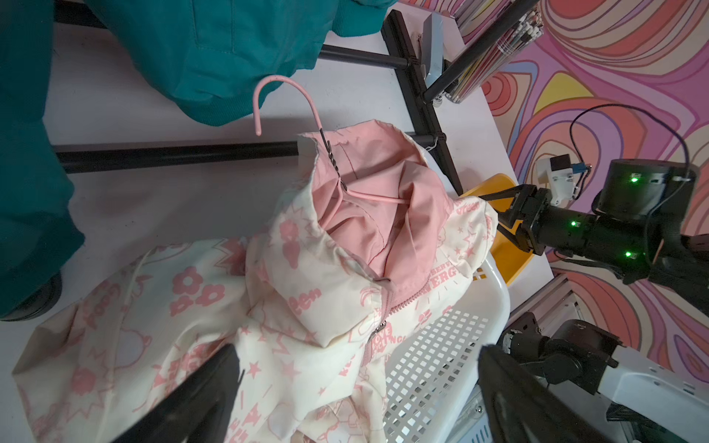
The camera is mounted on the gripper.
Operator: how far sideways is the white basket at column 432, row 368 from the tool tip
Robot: 9.9 centimeters right
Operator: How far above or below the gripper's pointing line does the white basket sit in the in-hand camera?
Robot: 21.9 centimeters down
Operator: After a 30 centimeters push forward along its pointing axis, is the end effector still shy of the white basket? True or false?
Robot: false
